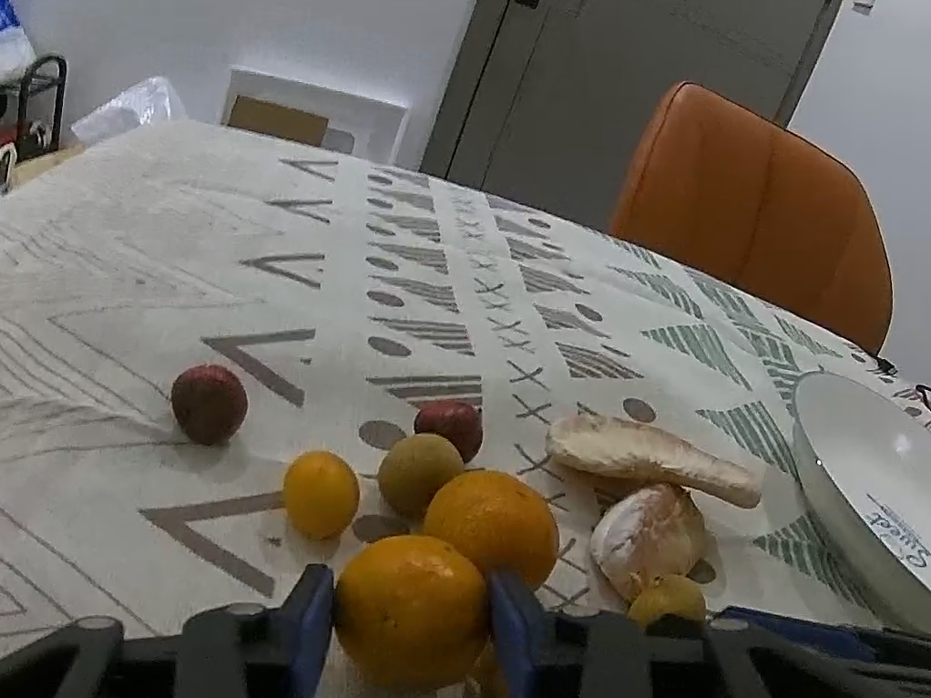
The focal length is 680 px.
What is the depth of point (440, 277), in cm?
37.1
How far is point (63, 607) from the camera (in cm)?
15.2
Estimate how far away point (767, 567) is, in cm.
25.5
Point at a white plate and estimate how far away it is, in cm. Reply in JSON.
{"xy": [925, 533], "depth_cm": 32.0}
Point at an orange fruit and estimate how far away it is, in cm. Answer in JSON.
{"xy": [409, 599], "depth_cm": 13.1}
